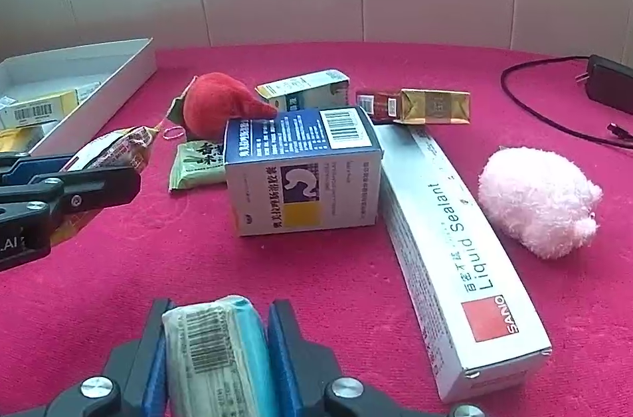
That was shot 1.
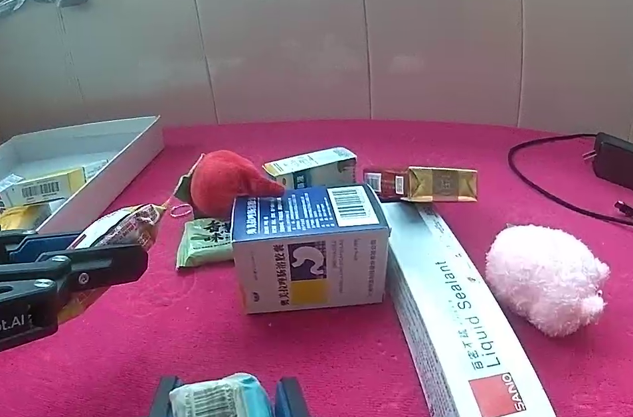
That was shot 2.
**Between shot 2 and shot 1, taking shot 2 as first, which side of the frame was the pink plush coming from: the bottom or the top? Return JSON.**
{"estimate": "the bottom"}

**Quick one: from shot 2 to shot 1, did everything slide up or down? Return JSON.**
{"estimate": "up"}

